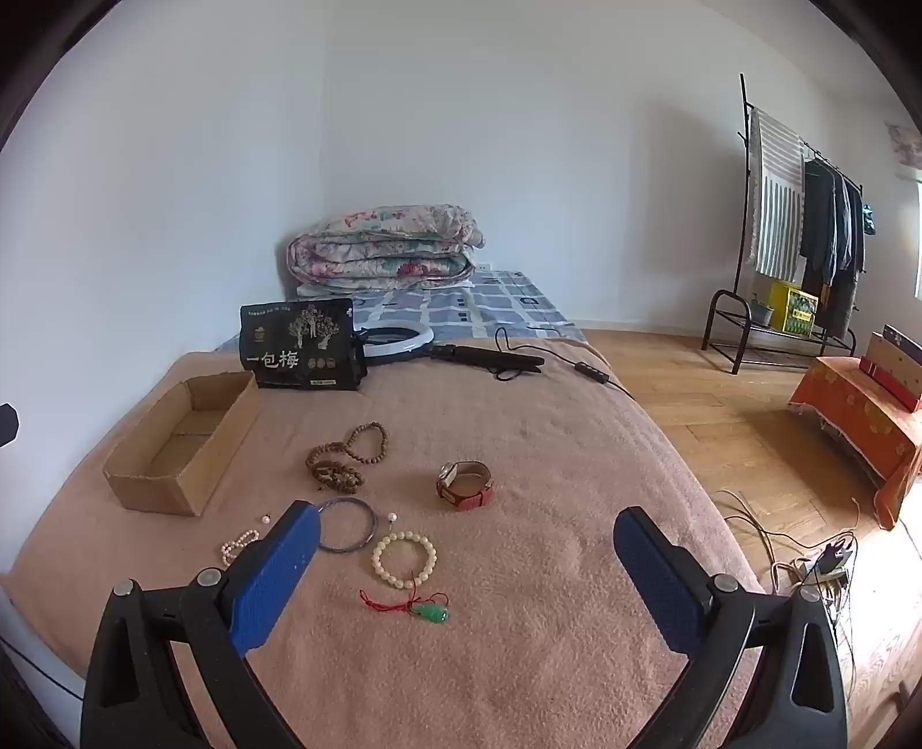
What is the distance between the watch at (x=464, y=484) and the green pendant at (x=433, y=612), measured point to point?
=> The distance from the watch to the green pendant is 15.2 centimeters.
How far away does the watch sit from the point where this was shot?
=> The distance from the camera to the watch comes out to 37.4 centimeters.
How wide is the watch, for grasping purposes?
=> For the watch, the width is 6.0 centimeters.
